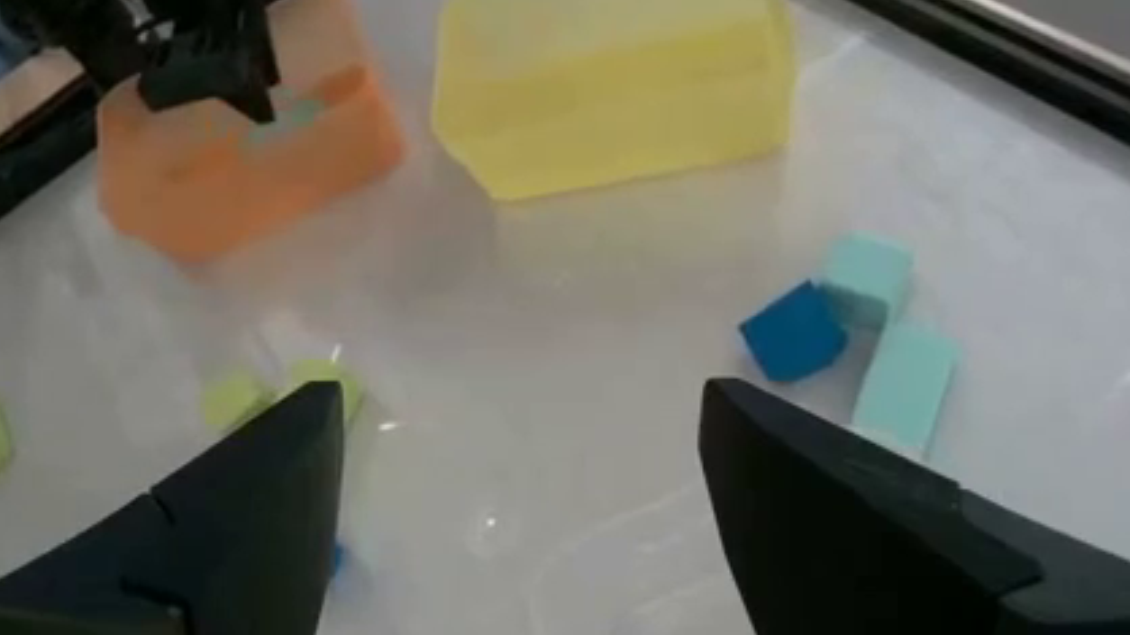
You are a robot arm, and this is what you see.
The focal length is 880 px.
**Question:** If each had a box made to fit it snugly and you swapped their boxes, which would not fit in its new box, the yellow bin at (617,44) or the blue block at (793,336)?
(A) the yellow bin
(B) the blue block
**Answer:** (A)

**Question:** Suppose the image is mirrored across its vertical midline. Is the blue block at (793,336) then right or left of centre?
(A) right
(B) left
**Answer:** (B)

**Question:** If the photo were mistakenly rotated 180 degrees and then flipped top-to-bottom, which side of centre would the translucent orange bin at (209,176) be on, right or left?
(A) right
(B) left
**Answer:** (A)

